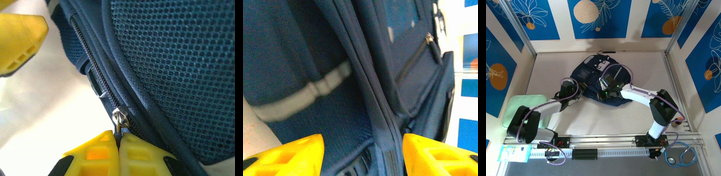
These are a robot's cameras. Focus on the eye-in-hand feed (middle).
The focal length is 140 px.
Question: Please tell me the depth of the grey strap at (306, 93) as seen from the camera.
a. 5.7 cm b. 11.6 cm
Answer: b.

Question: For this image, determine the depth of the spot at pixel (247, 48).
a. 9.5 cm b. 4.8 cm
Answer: a.

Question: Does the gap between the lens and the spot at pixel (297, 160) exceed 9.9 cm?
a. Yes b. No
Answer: b.

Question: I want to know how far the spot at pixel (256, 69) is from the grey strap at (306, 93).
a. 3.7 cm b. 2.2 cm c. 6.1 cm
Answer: a.

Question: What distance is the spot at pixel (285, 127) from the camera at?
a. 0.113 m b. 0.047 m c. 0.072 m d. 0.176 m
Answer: a.

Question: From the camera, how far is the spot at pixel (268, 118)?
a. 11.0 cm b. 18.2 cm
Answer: a.

